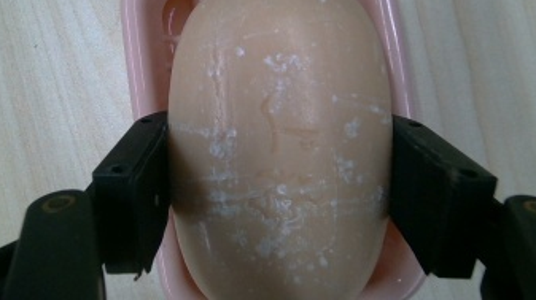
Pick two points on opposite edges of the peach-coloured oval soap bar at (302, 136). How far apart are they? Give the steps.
Real size ≈ 5.1 cm
Opposite edges: (170, 136), (390, 136)
Size in pixels = 390 − 170 = 220 px
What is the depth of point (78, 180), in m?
0.14
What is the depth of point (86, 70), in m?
0.14
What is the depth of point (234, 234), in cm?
7.4
